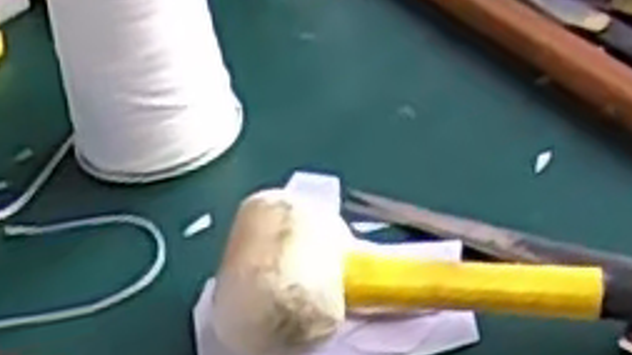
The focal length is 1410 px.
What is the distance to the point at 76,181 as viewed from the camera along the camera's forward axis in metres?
0.675

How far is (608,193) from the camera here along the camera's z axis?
623 millimetres

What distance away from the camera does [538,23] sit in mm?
697

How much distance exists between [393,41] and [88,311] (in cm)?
22.2

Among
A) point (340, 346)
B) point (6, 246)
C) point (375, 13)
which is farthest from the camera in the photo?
point (375, 13)

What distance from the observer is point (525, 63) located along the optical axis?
2.262 ft

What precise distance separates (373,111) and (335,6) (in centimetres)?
9.5

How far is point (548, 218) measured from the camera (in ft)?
2.037

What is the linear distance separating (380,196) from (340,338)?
0.102 m

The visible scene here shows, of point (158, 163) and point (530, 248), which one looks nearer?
point (530, 248)

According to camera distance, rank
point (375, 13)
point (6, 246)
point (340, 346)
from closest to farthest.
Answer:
point (340, 346), point (6, 246), point (375, 13)

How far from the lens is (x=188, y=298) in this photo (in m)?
0.595

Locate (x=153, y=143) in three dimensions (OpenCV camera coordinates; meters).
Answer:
(-0.074, -0.015, 0.658)

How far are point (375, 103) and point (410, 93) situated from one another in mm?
18

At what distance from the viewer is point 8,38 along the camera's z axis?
2.569ft

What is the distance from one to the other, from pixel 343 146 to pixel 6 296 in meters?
0.168

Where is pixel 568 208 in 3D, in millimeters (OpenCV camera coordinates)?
(112, 14, 622)

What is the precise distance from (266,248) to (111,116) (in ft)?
0.465

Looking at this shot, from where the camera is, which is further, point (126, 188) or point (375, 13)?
point (375, 13)

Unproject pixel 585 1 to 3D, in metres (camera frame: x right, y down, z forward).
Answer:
(0.141, -0.092, 0.731)

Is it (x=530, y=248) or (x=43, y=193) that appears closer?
(x=530, y=248)

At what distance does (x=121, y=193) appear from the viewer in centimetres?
66.7

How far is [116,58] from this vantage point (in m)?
0.633
